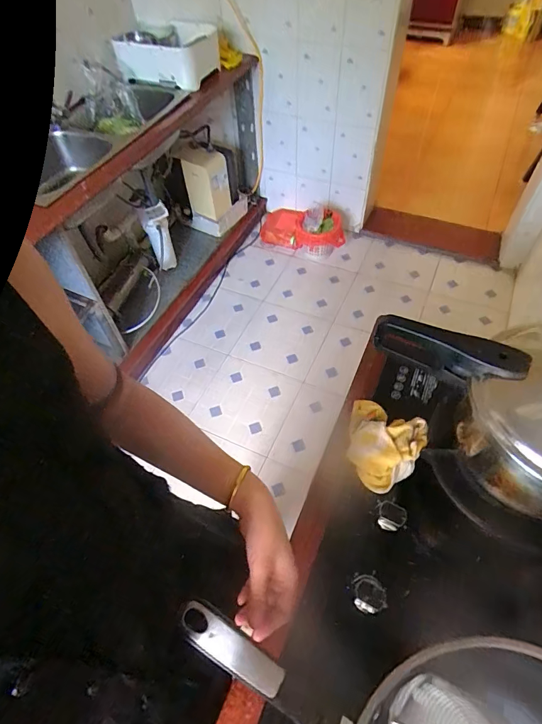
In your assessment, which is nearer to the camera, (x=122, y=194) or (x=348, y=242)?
(x=122, y=194)

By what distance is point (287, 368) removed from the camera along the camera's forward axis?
169.8cm

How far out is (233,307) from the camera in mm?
1923

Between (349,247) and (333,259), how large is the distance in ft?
0.513

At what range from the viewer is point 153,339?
1802 millimetres

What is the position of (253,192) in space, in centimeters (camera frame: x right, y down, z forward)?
(-9.7, -91.4, 213.9)

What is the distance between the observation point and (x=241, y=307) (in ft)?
6.341

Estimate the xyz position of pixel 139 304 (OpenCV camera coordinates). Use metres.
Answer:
(-0.601, -0.263, 1.803)

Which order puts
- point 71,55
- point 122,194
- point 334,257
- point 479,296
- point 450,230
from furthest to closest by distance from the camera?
point 450,230 > point 334,257 > point 479,296 > point 122,194 > point 71,55

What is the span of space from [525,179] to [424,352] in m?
2.293

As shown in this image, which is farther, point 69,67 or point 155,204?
point 155,204

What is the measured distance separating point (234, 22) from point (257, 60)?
147 millimetres

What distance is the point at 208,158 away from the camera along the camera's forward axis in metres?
1.732

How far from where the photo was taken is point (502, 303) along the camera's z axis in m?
1.732

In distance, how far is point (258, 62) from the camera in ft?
5.339

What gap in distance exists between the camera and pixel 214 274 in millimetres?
2023

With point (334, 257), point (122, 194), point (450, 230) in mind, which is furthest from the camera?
point (450, 230)

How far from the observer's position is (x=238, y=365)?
5.629 ft

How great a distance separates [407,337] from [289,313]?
53.18 inches

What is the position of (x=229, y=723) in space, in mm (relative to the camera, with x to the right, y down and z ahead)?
(-49, 431, 471)

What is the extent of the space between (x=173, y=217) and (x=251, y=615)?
6.145 ft

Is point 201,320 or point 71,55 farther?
point 201,320

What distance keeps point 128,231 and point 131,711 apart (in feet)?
5.719
